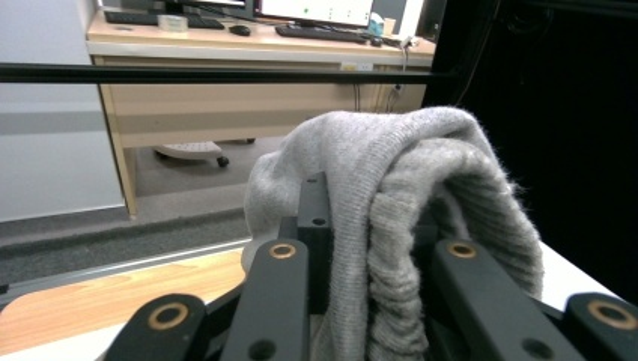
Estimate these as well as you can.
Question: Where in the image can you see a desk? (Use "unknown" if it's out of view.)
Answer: (226, 98)

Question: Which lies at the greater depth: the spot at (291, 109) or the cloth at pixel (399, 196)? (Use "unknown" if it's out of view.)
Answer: I think the spot at (291, 109).

